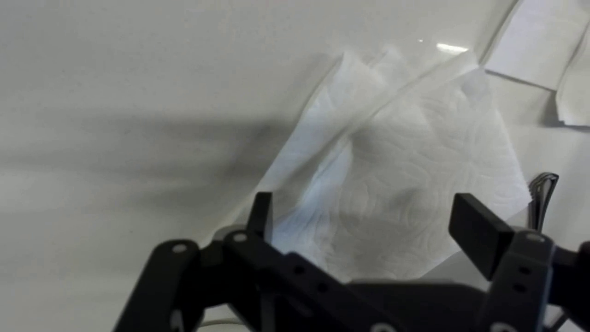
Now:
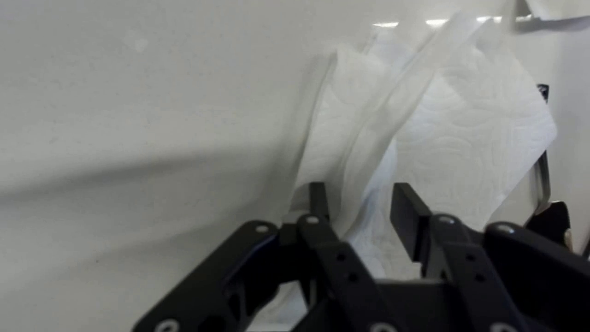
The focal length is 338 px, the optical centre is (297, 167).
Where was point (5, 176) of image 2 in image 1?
[83, 151]
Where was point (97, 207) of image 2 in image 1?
[145, 190]
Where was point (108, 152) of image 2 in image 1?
[167, 150]
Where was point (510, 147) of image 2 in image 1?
hidden
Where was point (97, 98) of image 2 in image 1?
[171, 107]
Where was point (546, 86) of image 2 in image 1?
[557, 176]
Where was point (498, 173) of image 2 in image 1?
hidden
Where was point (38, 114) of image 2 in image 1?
[123, 110]
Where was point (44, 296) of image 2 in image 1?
[83, 249]
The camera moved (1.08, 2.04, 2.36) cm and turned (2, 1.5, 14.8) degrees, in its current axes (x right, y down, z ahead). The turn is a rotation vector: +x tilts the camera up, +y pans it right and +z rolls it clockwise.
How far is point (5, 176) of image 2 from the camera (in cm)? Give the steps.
Match in image 1: (83, 151)
Lens distortion: small
Without the rotation = (83, 151) rotated by (-2, -1.5, -14.8) degrees = (75, 220)
Shift in x = 75 - 5 = 70 px
Pixels from centre = 75 - 297 = -222 px
Depth = (focal length × move right - pixels from centre × move ahead) / shift = (338 × 1.08 - (-222) × 2.36) / 70 = (365.04 - (-523.92)) / 70 = 888.96 / 70 = 12.7 cm
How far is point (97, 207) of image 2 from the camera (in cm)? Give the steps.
Match in image 1: (145, 190)
Lens distortion: small
Without the rotation = (145, 190) rotated by (-2, -1.5, -14.8) degrees = (146, 242)
Shift in x = 146 - 97 = 49 px
Pixels from centre = 146 - 297 = -151 px
Depth = (focal length × move right - pixels from centre × move ahead) / shift = (338 × 1.08 - (-151) × 2.36) / 49 = (365.04 - (-356.36)) / 49 = 721.4 / 49 = 14.7 cm
